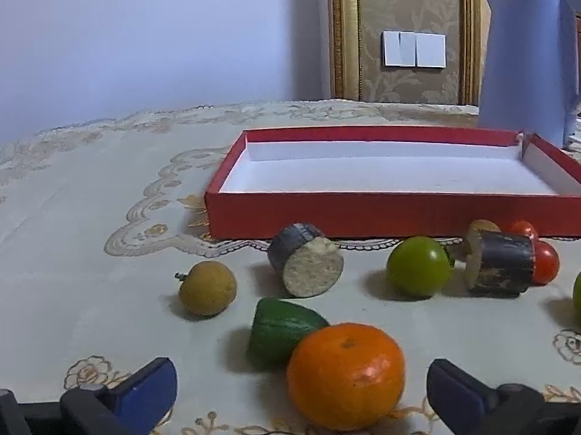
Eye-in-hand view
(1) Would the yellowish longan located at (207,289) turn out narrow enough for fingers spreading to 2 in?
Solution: yep
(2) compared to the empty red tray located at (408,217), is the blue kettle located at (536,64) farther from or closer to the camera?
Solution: farther
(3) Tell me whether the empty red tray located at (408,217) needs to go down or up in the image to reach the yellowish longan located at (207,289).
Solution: down
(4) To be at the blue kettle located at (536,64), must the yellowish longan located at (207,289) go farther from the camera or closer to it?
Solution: farther
